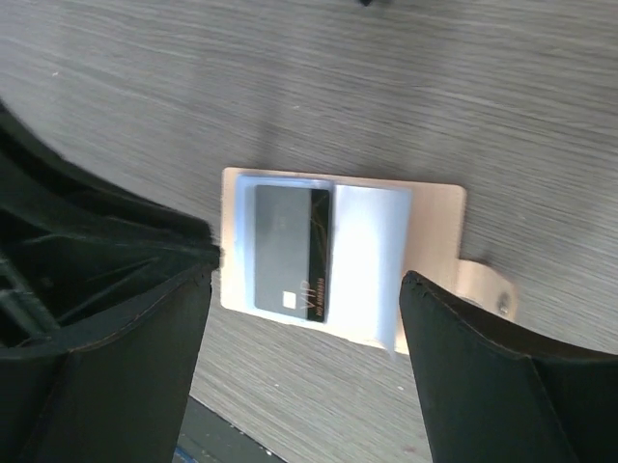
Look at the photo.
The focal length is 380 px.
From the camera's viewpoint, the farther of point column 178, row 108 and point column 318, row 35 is point column 178, row 108.
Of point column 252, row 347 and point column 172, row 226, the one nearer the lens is point column 172, row 226.
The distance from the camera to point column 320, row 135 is 234mm.
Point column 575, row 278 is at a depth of 189mm.
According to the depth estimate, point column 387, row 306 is 226mm from the camera.
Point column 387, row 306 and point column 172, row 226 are 130mm apart.
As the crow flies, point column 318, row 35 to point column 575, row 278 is 195mm.
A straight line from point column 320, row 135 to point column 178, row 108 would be 116mm long.
